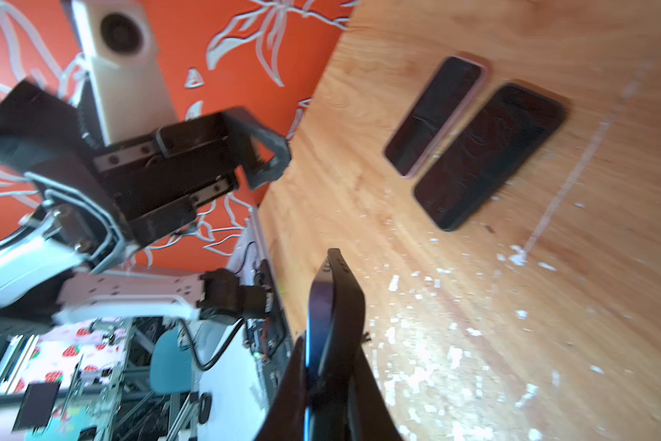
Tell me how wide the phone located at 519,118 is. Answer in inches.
approx. 2.8 inches
